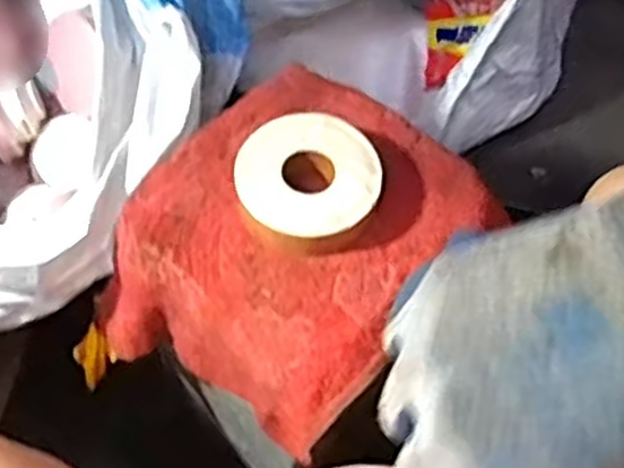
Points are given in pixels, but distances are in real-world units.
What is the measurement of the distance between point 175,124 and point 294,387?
0.742 ft

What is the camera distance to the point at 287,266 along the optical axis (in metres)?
0.567

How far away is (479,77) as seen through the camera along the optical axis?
3.179 feet

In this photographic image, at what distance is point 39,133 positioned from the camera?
0.720 metres

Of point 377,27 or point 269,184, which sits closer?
point 269,184

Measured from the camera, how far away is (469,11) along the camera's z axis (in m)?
1.077

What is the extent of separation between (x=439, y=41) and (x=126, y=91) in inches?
21.36

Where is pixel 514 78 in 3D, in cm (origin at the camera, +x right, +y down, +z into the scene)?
(23.9, -18.3, 98.7)

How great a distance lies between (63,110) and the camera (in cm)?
72.5

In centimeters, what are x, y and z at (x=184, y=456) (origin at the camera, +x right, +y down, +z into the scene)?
(-13.7, 23.9, 88.7)

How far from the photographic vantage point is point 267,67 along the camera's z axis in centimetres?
97.4

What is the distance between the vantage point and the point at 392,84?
111.0 cm

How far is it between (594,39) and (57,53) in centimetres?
79.1

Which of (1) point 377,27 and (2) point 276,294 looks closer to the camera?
(2) point 276,294

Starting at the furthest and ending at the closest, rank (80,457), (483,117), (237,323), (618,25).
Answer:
1. (618,25)
2. (483,117)
3. (80,457)
4. (237,323)

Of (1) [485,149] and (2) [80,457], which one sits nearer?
(2) [80,457]

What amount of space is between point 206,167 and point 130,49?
164 millimetres

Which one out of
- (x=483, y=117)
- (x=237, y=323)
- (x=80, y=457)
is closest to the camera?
(x=237, y=323)

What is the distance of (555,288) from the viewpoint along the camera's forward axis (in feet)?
0.665

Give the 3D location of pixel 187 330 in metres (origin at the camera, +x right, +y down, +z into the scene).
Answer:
(-0.093, 0.072, 0.613)

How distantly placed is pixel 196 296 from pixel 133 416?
14.49 inches

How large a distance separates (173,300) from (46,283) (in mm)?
91

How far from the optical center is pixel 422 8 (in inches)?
44.33
